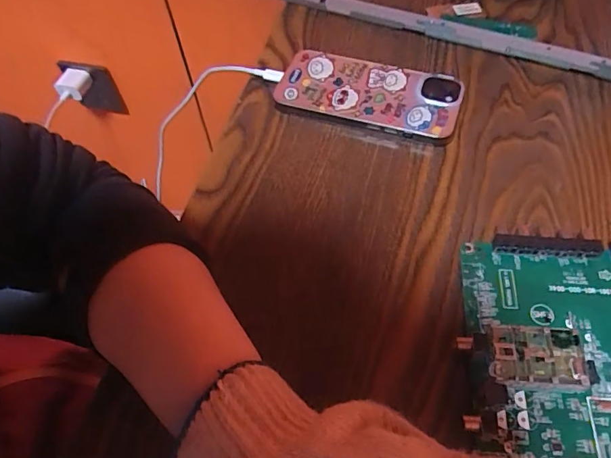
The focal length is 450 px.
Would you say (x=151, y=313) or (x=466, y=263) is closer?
(x=151, y=313)

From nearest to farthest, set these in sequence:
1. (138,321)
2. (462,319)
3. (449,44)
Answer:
(138,321) → (462,319) → (449,44)

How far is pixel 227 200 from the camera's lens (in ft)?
1.089

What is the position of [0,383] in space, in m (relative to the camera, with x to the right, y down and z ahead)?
(-0.250, 0.129, 0.374)

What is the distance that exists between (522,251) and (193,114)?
0.368m

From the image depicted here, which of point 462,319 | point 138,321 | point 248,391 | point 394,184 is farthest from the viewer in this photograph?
point 394,184

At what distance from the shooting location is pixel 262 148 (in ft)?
1.166

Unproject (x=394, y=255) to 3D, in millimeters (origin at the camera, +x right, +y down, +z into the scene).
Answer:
(59, 18, 291)

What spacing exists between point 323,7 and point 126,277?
0.365 meters

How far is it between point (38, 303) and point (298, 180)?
0.394 metres

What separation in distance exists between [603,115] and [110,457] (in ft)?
1.374

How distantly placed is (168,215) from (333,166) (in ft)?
0.413

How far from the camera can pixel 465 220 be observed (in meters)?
0.305

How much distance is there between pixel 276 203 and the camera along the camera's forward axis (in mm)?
329

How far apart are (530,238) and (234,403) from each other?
21.4 centimetres

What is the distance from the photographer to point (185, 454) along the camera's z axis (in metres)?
0.165

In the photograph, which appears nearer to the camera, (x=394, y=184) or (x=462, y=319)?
(x=462, y=319)

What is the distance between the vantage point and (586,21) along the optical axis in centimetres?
42.0

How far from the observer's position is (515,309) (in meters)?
0.260

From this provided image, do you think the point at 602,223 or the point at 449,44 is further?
the point at 449,44

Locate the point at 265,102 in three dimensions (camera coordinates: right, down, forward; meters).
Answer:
(-0.031, -0.102, 0.392)

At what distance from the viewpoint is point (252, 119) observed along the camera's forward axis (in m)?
0.382

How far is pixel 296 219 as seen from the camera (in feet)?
1.042
